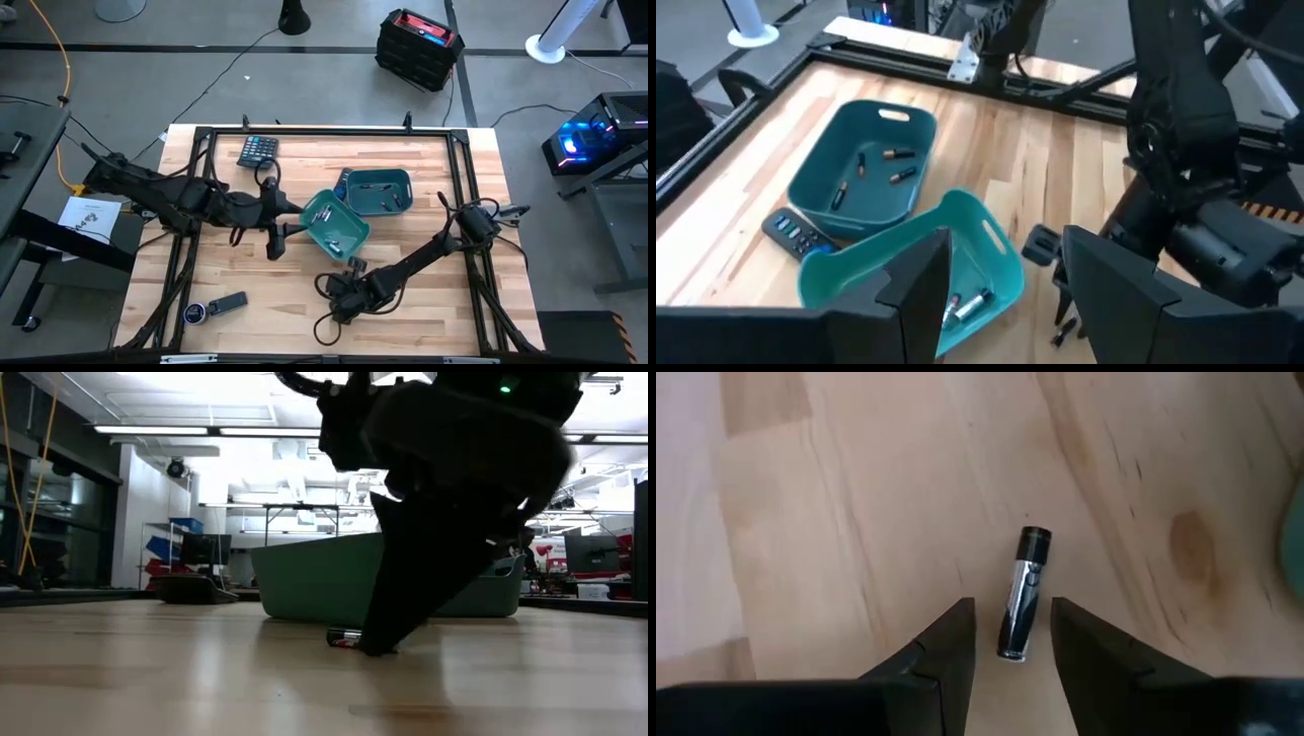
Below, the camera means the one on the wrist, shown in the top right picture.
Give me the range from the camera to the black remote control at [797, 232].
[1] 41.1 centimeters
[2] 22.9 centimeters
1
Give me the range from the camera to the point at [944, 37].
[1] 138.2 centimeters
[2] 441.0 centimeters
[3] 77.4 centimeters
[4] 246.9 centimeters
3
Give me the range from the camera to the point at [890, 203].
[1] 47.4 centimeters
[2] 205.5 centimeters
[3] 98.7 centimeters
1
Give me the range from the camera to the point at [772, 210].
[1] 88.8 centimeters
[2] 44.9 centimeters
2
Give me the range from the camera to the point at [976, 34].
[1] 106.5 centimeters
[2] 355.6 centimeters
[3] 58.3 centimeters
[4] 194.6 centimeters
3
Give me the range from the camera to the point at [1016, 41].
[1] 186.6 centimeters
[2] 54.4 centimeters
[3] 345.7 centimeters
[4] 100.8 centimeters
2
